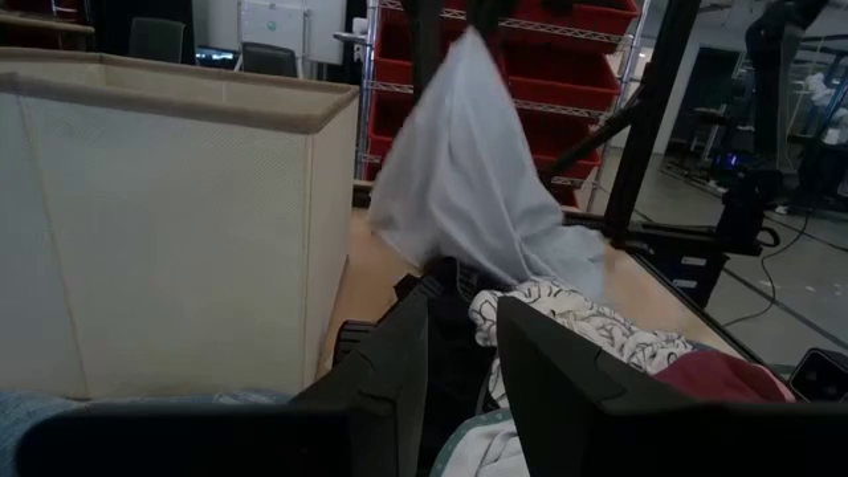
> Is the red garment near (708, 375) to the gripper's left or to its right?
Right.
> Would a 20 centimetres advance of the TCP along its approach vector fall short of the red garment?
No.
